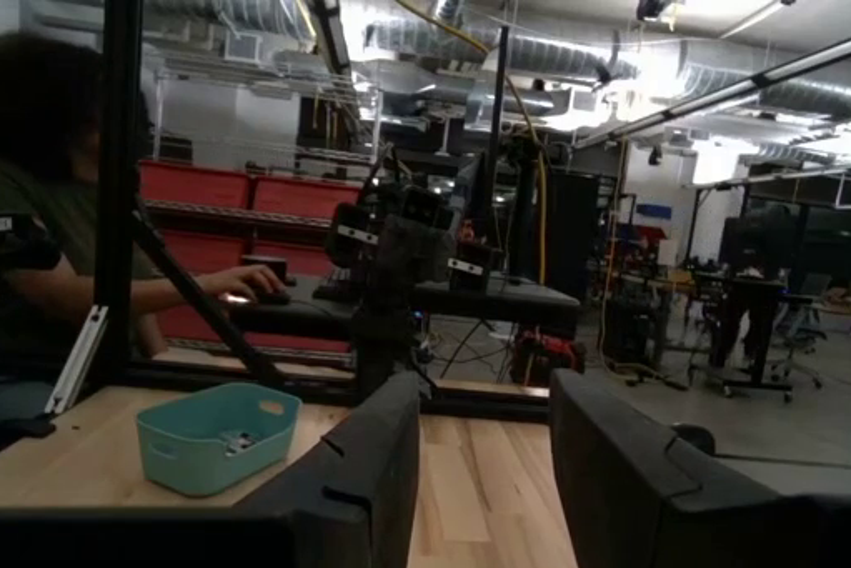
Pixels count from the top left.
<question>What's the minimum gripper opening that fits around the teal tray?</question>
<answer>15.9 cm</answer>
